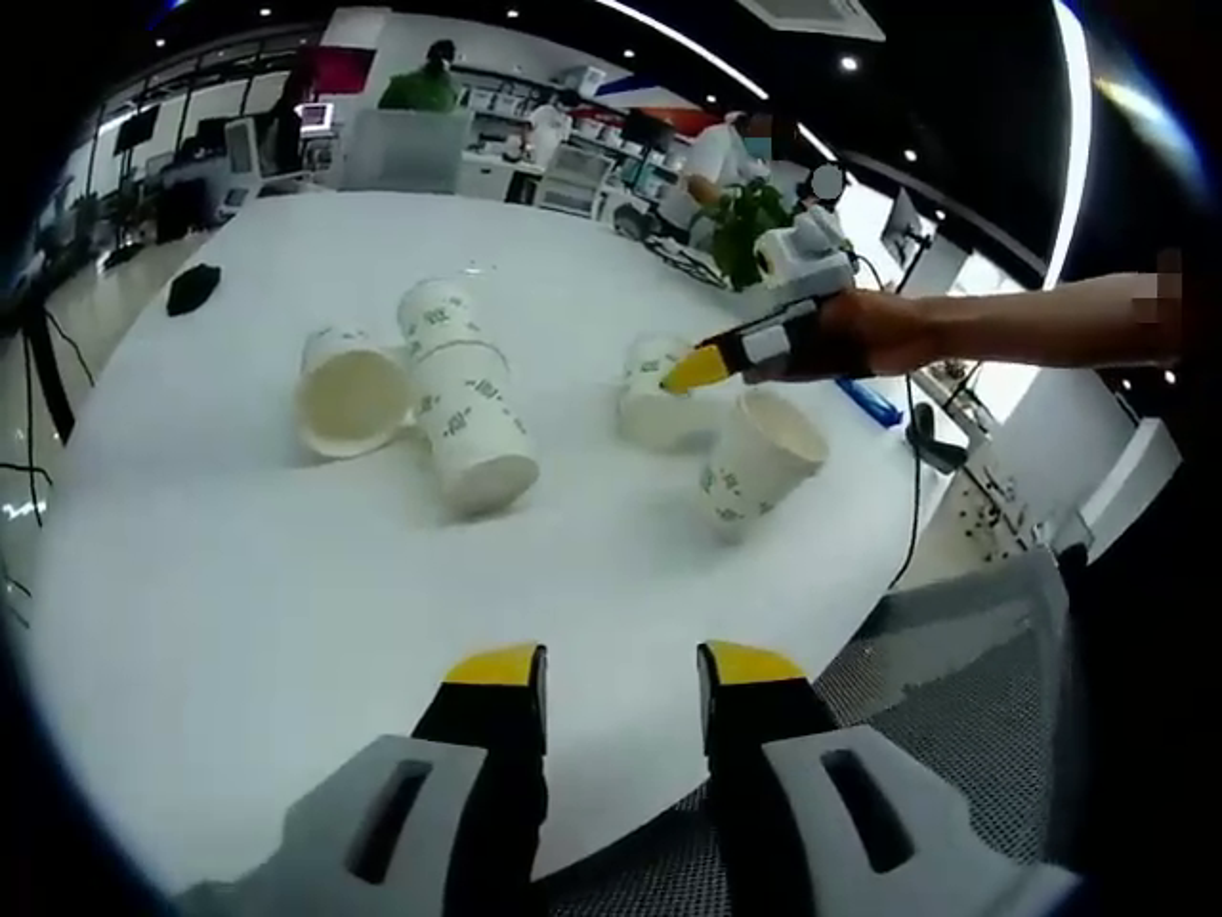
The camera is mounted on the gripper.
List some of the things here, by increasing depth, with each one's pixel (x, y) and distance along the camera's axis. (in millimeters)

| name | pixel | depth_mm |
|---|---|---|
| white paper cup | [484, 455] | 194 |
| white paper cup | [352, 396] | 197 |
| white paper cup | [766, 447] | 231 |
| white paper cup | [432, 316] | 259 |
| white paper cup | [650, 417] | 333 |
| green potted plant | [745, 213] | 677 |
| blue pen | [867, 400] | 709 |
| computer monitor | [902, 235] | 1515 |
| white office chair | [573, 182] | 2436 |
| computer monitor | [653, 134] | 2927 |

